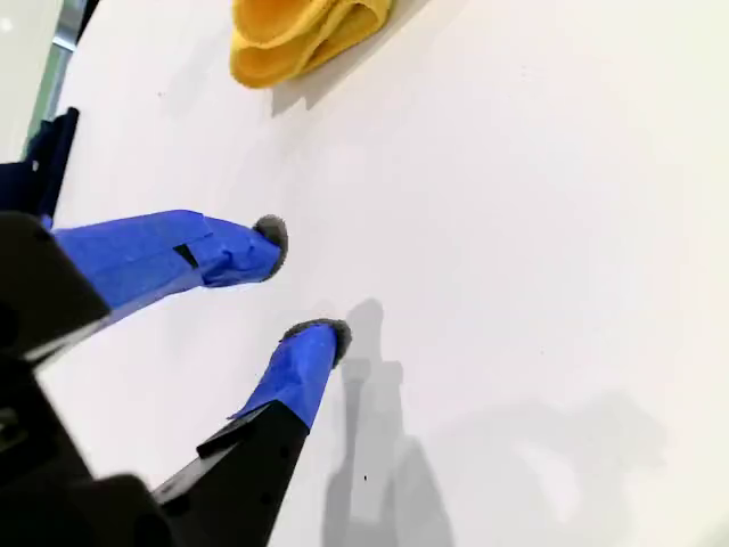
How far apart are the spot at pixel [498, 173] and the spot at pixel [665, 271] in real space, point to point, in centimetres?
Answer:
6.1
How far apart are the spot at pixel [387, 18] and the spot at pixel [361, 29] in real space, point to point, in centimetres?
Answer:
1.4
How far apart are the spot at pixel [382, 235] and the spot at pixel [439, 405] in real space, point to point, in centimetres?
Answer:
6.9
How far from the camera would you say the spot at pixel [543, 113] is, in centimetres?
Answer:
16.1
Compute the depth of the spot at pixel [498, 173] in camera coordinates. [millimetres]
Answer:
168
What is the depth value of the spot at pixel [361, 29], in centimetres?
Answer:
23.7
